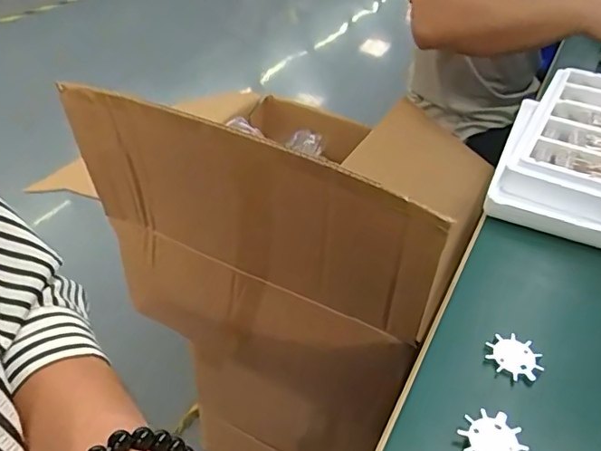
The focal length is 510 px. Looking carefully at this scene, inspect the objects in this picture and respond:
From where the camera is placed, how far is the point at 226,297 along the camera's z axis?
26.26 inches

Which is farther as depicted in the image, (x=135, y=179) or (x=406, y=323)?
(x=135, y=179)

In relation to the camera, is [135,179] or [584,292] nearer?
[584,292]

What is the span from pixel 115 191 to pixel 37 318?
38.1 centimetres

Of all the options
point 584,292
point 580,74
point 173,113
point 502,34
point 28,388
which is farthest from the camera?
point 502,34

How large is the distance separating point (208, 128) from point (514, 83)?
0.748 metres

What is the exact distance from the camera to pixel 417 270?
0.487 meters

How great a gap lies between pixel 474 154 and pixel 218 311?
47.5 cm

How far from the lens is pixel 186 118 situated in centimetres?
51.8

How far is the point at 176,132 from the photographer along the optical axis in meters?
0.545

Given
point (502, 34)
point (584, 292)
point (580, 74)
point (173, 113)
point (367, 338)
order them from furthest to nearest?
point (502, 34), point (580, 74), point (367, 338), point (173, 113), point (584, 292)

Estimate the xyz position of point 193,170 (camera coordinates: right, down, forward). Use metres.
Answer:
(-0.120, -0.061, 0.577)

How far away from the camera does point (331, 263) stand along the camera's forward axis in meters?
0.552

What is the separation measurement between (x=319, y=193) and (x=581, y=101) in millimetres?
343

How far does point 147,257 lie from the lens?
2.327 ft

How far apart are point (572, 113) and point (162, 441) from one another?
0.556 m

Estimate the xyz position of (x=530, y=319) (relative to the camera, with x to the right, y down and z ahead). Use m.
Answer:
(0.198, 0.081, 0.434)

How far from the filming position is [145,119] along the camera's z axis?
551 mm

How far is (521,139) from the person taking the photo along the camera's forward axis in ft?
1.746

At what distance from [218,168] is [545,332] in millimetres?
354

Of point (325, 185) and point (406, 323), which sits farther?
point (406, 323)

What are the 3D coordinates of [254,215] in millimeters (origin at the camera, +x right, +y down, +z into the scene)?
(-51, -11, 571)

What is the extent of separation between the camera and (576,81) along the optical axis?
63.6cm
